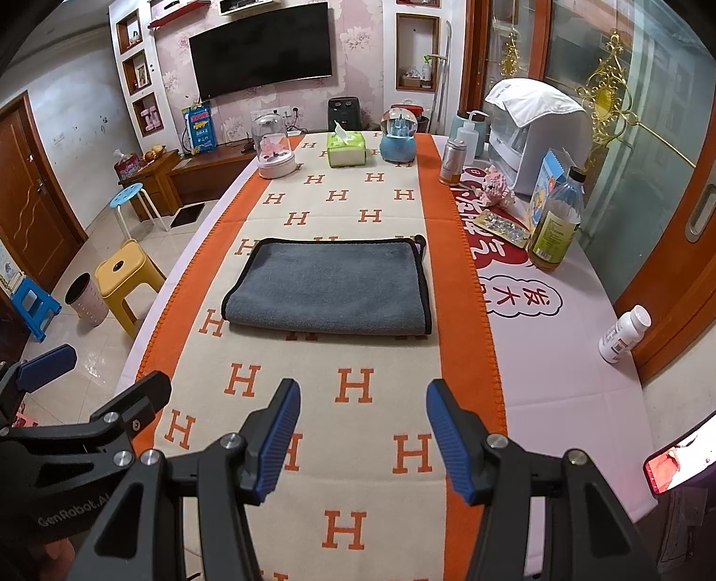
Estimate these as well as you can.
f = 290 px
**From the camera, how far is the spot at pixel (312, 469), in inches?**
Approximately 10.6 inches

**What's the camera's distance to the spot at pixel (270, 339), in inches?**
Approximately 15.1 inches

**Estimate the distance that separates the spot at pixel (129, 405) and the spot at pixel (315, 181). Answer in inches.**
Approximately 26.1 inches

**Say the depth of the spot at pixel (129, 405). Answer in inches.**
Approximately 3.4 inches

